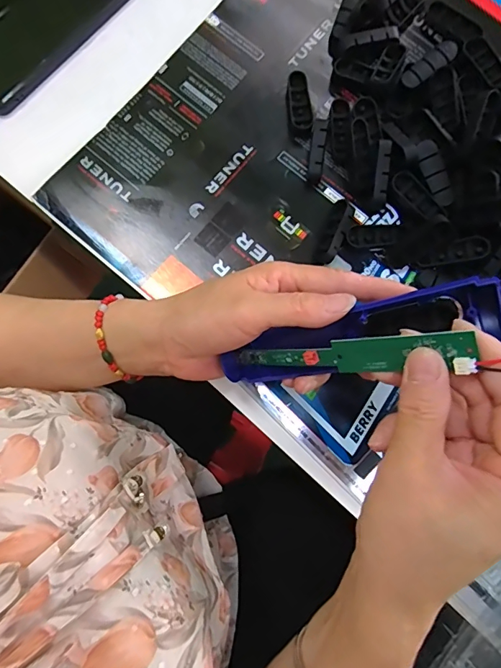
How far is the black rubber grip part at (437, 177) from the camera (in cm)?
31.2
